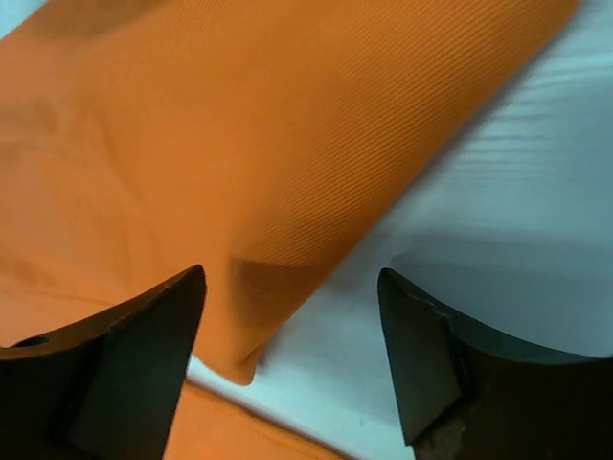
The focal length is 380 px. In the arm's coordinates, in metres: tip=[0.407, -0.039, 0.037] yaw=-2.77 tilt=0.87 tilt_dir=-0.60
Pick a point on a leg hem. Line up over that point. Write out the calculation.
Leg hem: pixel (245, 369)
Where the gripper would land: (303, 271)
Offset right in the image ≈ -0.039 m
Offset up in the image ≈ -0.061 m
Image right, in the arm's axes = (cos(yaw), sin(yaw)) = (cos(-2.77), sin(-2.77)) = (-0.932, -0.363)
Image up, in the arm's axes = (-sin(yaw), cos(yaw)) = (0.363, -0.932)
Move = offset right × image right + offset up × image up = -0.039 × (-0.932, -0.363) + (-0.061) × (0.363, -0.932) = (0.014, 0.071) m
Goal = tip + move = (0.407, -0.039) + (0.014, 0.071) = (0.421, 0.032) m
Length of the move = √(0.014² + 0.071²) = 0.072 m
Lined up to begin with (within 0.02 m)? 0.072 ≥ 0.02, so no
